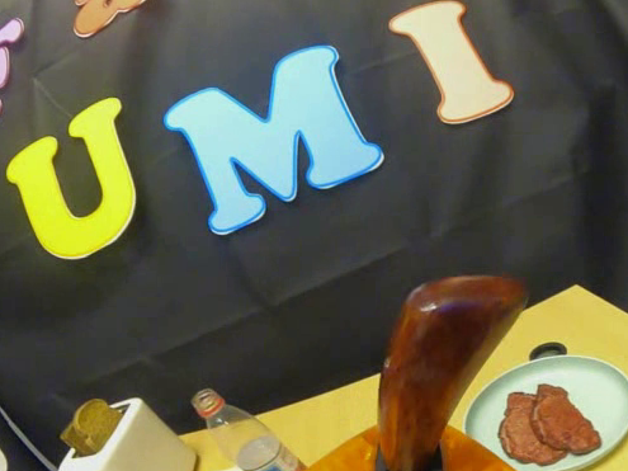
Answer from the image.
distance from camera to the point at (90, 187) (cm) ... 74
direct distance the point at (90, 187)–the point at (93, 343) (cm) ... 37
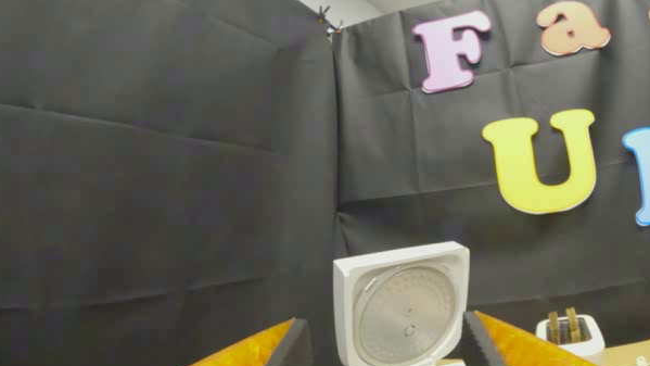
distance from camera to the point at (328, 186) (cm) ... 126
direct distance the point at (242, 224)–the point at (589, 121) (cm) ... 106
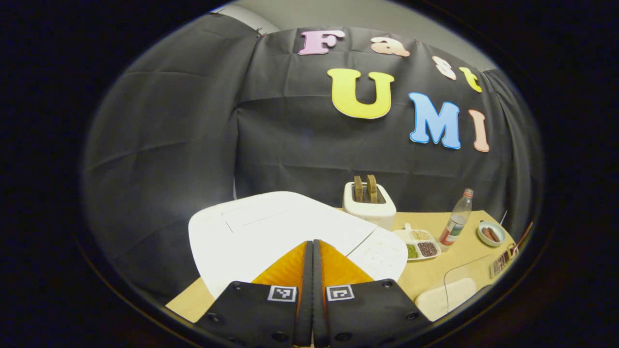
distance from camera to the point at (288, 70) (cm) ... 68
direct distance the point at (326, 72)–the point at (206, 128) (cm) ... 71
